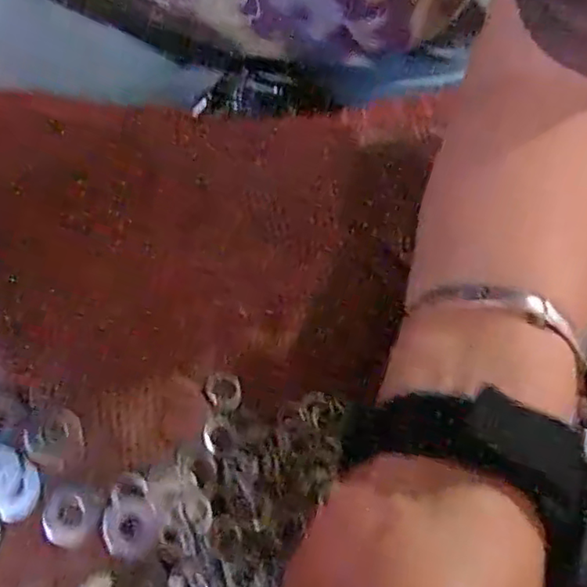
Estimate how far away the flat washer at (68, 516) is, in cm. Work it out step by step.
Endpoints: (71, 484), (71, 549)
Physical span ~ 2.5 cm
Apparent span = 549 - 484 = 65 px
Focal length ~ 610 px
Distance = focal length * physical span / apparent span = 610 * 2.5 / 65 = 23.5 cm
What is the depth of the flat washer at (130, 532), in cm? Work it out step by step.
Endpoints: (130, 495), (130, 560)
Physical span ~ 2.5 cm
Apparent span = 560 - 495 = 65 px
Distance = focal length * physical span / apparent span = 610 * 2.5 / 65 = 23.5 cm
